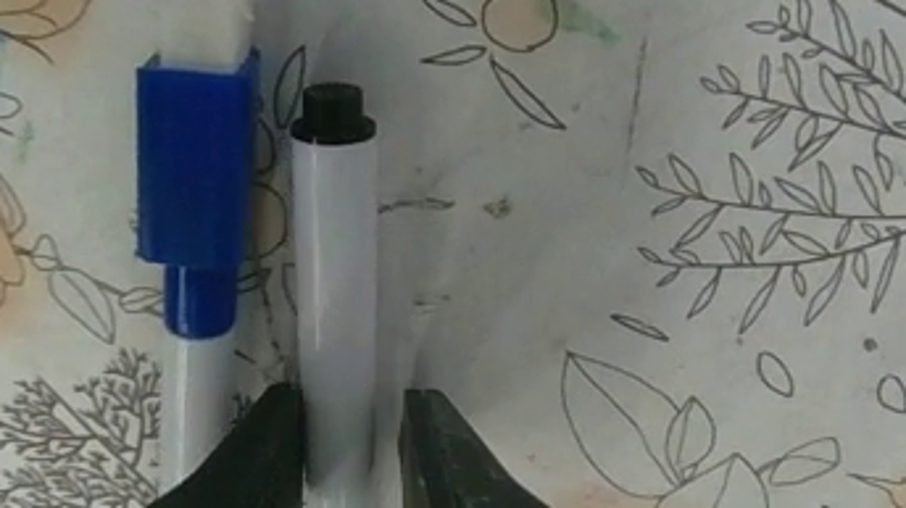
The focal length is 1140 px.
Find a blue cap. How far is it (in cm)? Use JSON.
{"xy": [196, 103], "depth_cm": 12.2}
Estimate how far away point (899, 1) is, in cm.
12.5
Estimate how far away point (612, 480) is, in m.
0.154
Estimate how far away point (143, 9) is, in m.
0.131
